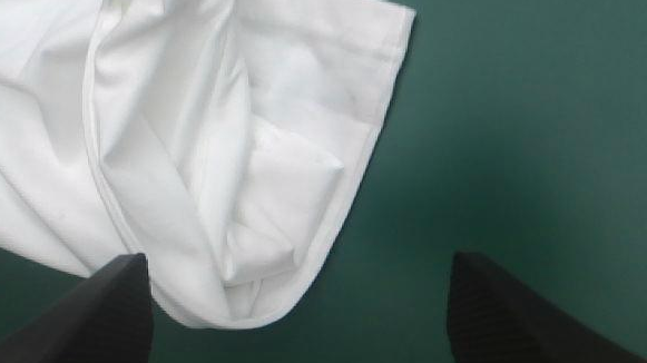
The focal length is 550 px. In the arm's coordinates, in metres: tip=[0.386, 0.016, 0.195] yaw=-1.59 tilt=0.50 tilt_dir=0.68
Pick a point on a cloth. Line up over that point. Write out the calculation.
Cloth: at (168, 100)
Spot straight below the gripper: (383, 230)
Offset right in the picture: about -0.104 m
Offset up in the picture: about 0.057 m
Picture right, in the arm's axes = (cos(yaw), sin(yaw)) = (cos(-1.59), sin(-1.59)) = (-0.019, -1.000)
Picture up, in the arm's axes = (-sin(yaw), cos(yaw)) = (1.000, -0.019)
Move = offset right * picture right + offset up * picture up = -0.104 * (-0.019, -1.000) + 0.057 * (1.000, -0.019) = (0.059, 0.103) m
Target = tip + move = (0.386, 0.016) + (0.059, 0.103) = (0.445, 0.119) m
Length of the move = sqrt(0.059^2 + 0.103^2) = 0.119 m
Already lined up (within 0.02 m)? 0.119 >= 0.02, so no
